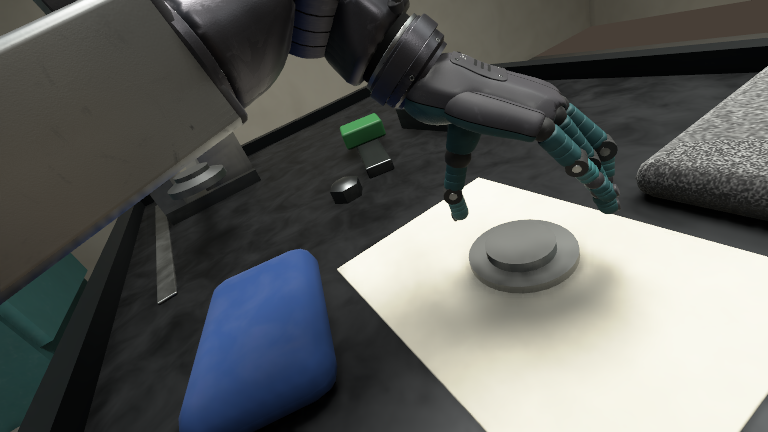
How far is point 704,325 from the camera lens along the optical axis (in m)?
0.235

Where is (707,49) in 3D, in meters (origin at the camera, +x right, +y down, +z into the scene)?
(0.484, -0.249, 0.531)

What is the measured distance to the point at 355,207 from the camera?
1.866 feet

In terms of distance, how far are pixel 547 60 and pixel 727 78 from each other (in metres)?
0.331

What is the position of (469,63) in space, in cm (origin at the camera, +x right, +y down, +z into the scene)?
(5.7, -10.2, 23.7)

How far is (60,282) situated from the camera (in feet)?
6.840

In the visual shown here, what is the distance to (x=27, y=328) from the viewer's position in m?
1.696

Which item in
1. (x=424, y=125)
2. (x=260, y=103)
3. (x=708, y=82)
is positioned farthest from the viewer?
(x=260, y=103)

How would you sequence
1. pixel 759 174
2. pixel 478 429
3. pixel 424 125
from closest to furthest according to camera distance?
1. pixel 478 429
2. pixel 759 174
3. pixel 424 125

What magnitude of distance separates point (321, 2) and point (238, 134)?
3.108 meters

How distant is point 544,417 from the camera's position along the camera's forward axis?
0.726ft

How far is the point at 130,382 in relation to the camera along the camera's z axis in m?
0.392

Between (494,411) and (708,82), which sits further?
(708,82)

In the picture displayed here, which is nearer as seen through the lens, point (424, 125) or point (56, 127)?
point (56, 127)

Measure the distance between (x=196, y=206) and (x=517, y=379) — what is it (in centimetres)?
79.2

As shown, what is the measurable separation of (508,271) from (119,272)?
0.668m

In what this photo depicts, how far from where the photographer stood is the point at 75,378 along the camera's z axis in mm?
384

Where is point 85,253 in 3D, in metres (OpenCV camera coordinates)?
(-2.302, 0.289, 2.735)

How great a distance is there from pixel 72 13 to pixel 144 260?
665 millimetres

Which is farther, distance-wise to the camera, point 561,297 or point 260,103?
point 260,103

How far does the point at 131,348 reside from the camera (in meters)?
0.448

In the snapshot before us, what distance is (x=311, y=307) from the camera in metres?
0.325

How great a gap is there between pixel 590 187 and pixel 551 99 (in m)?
0.065
